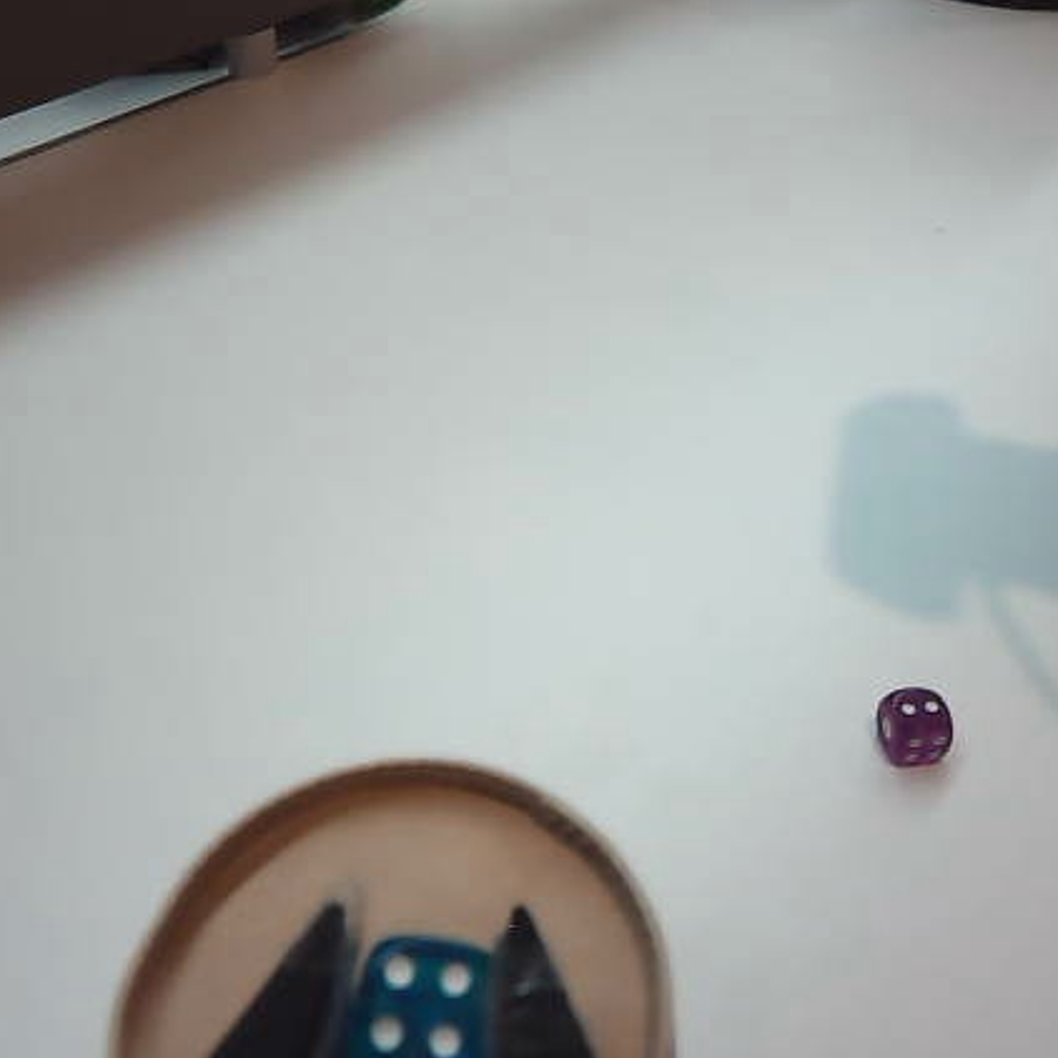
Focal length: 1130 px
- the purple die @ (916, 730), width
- 1.5cm.
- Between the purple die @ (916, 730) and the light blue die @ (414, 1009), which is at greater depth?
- The purple die.
